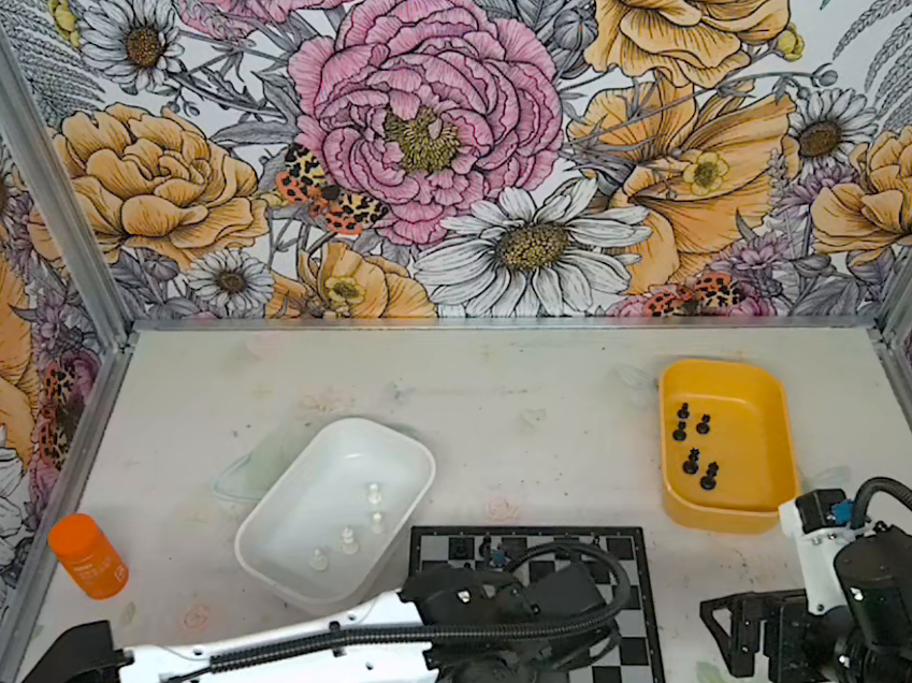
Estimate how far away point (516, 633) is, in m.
0.583
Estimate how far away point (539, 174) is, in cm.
109.5
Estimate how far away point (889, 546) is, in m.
0.538
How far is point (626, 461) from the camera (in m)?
1.101
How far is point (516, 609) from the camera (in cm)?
59.2
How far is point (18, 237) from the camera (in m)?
1.028
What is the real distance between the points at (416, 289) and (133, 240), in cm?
41.2
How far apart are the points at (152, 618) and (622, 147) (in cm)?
82.0
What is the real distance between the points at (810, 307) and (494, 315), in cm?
49.8
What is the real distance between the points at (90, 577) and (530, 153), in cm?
74.2
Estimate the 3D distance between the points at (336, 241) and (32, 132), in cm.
39.9
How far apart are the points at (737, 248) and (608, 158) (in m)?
0.260
